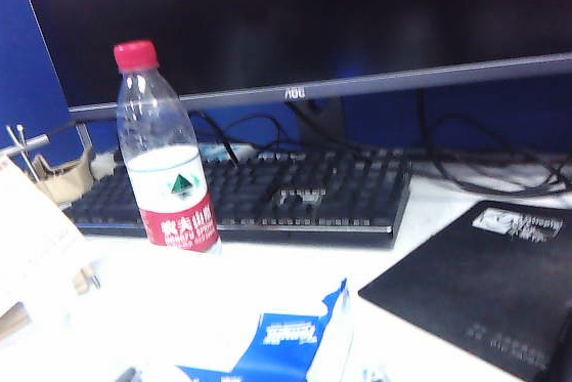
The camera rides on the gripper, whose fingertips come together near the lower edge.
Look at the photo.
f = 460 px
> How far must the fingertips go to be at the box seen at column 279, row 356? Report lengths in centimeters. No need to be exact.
18 cm
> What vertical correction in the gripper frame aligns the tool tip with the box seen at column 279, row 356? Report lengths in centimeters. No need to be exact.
14 cm down
